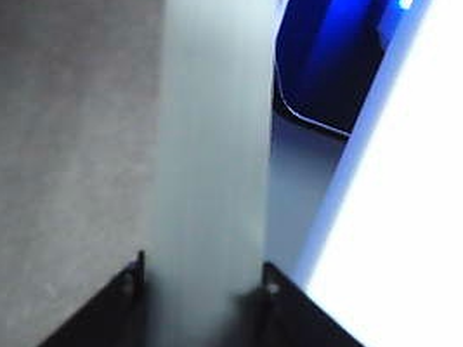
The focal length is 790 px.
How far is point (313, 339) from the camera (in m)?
0.102
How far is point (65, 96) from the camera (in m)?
0.252
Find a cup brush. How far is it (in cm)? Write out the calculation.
Pixel: (214, 61)
Opposite edges: (160, 107), (269, 115)
Size in pixels = √((269 - 160)² + (115 - 107)²) = 109 px
Physical size ≈ 1.6 cm
Depth = focal length · physical size / size in pixels = 790 · 1.6 / 109 = 11.6 cm
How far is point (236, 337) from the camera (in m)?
0.115
